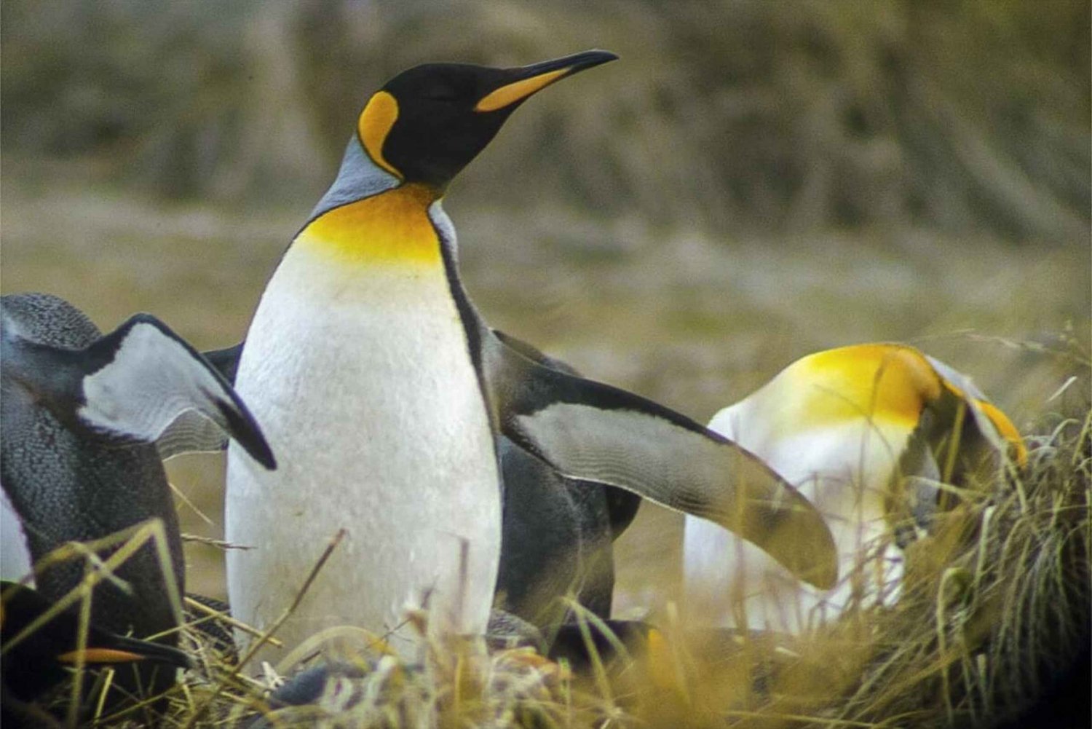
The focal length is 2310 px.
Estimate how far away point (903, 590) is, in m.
2.128
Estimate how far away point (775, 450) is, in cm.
243.5
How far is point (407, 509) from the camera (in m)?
2.095
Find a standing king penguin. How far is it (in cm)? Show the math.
Pixel: (436, 396)
Opposite edges: (335, 181), (488, 615)
Size in the image = sqrt((488 - 335)^2 + (615 - 181)^2) = 460 px
Actual size ≈ 42.0 cm
Distance = focal length * actual size / size in the image = 2310 * 42.0 / 460 = 210.9 cm
